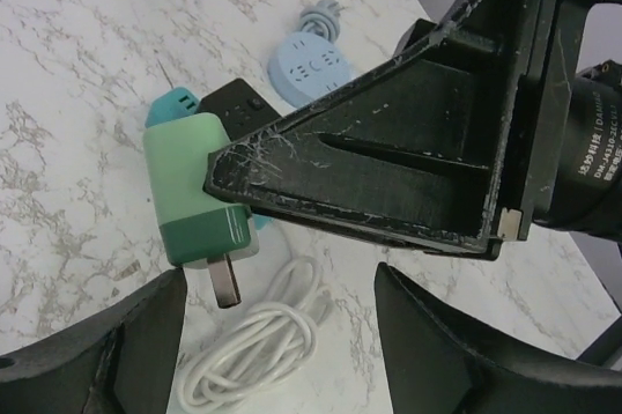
the black cube socket separation from fingertips:
0.274 m
